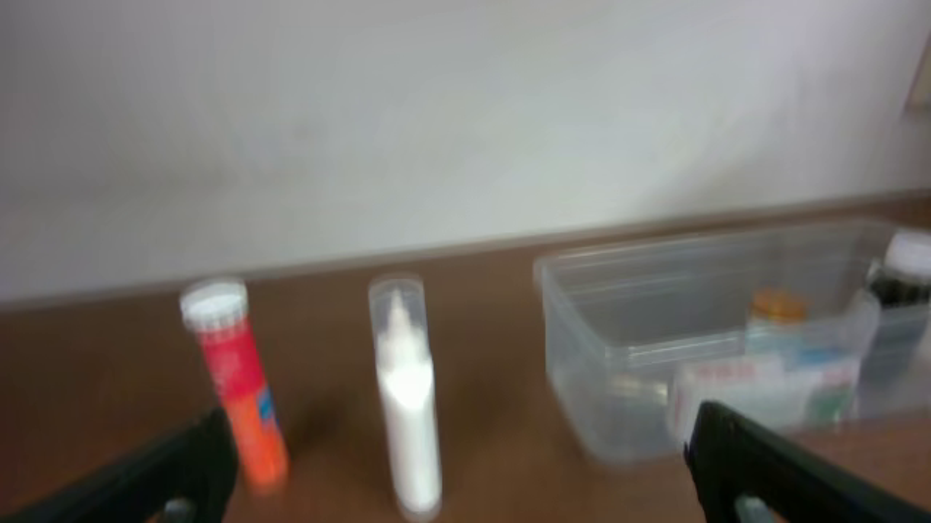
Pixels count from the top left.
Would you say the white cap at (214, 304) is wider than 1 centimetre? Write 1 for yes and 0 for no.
1
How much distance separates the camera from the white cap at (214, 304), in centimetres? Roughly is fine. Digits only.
26
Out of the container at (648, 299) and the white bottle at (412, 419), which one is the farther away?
container
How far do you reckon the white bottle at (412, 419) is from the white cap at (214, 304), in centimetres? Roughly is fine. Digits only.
13
